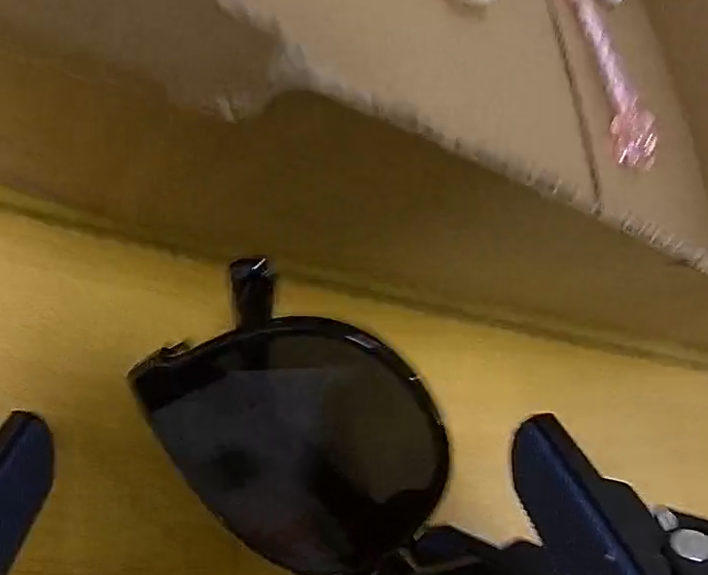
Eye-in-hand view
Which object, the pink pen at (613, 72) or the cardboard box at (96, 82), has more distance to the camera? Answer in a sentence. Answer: The pink pen lies farther out.
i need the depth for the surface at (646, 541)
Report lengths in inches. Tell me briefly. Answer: Somewhere near 2.8in.
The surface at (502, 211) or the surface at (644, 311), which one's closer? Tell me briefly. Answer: The surface at (502, 211), I think.
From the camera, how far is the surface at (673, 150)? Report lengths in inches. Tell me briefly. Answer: About 13.7in.
